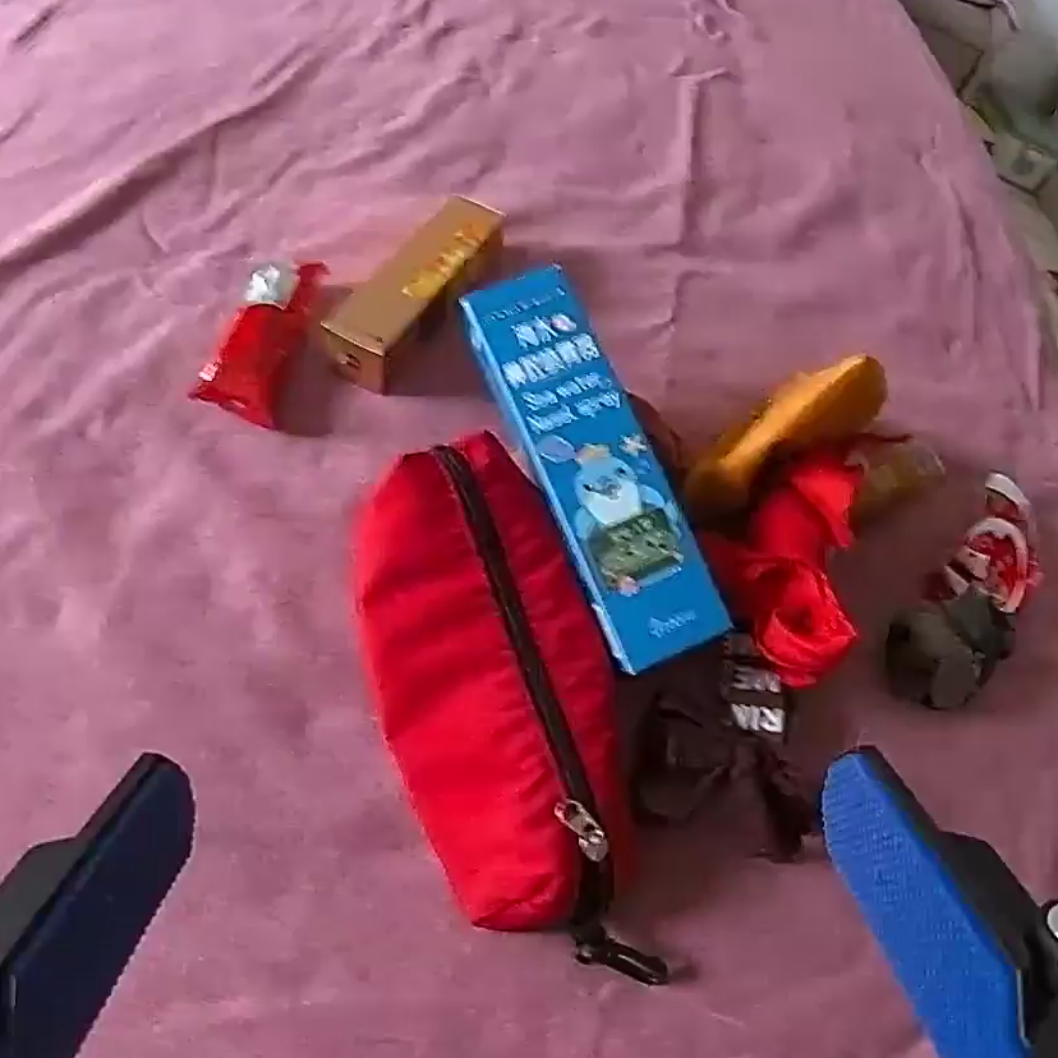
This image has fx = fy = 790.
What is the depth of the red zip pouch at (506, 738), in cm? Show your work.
Physical size ≈ 19.8 cm
Edges: (436, 448), (552, 928)
Size in the image = √((552 - 436)² + (928 - 448)²) = 494 px
Depth = focal length × physical size / size in the image = 790 × 19.8 / 494 = 31.7 cm
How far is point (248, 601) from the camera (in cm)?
33.7
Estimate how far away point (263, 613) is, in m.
0.335
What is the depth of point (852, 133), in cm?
59.3
